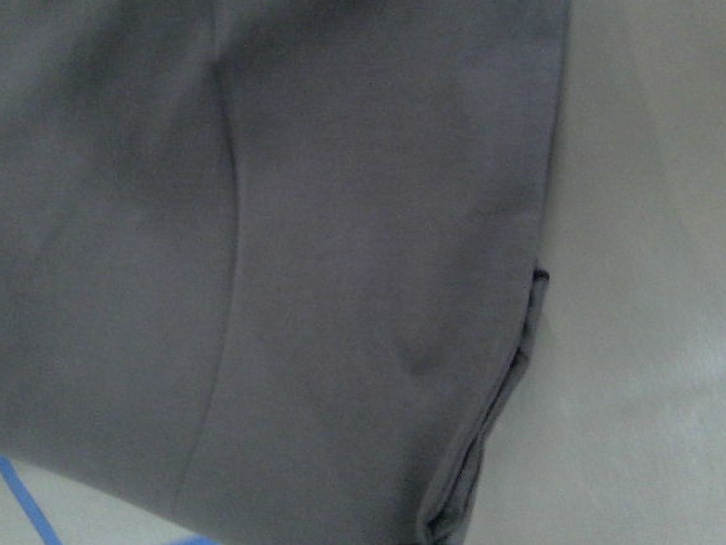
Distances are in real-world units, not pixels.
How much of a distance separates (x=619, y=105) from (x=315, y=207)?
0.122 metres

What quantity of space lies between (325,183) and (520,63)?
8.8cm

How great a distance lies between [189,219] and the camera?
255 millimetres

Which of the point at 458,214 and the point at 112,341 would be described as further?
the point at 112,341

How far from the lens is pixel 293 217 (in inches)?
9.63

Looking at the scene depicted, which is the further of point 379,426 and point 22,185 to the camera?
point 22,185

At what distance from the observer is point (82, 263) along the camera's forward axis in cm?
27.0

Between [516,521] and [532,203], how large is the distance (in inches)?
5.45

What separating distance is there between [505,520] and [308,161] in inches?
6.92

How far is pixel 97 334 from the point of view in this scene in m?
0.272

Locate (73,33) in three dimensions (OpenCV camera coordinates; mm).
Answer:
(-122, -101, 246)

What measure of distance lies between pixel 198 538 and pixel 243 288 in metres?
0.130

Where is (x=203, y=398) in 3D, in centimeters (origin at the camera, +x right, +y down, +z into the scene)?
(-7.2, 5.7, 26.4)

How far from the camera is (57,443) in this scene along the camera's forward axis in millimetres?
285

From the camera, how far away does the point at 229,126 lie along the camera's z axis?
243mm

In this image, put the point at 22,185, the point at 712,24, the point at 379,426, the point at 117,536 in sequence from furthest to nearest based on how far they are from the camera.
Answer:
the point at 117,536
the point at 22,185
the point at 379,426
the point at 712,24

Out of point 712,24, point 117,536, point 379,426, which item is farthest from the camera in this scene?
point 117,536

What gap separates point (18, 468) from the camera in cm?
30.3

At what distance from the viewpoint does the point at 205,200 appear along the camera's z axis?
252 millimetres

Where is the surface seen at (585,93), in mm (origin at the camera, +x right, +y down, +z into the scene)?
(81, -65, 209)

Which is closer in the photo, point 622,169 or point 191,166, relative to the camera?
point 622,169

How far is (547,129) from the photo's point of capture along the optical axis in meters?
0.215

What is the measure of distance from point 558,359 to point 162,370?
17.3cm
